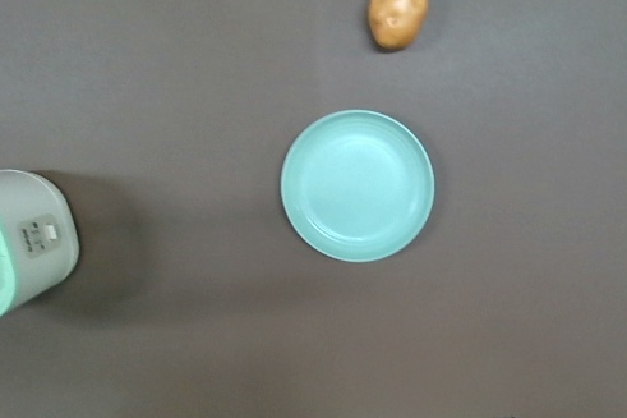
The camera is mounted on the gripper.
- Can I get the width of the plate in cm? Tell me briefly.
- 19.8 centimetres or so.
- Distance of the plate from the lens in cm? Tell me briefly.
- 65.2 centimetres or so.
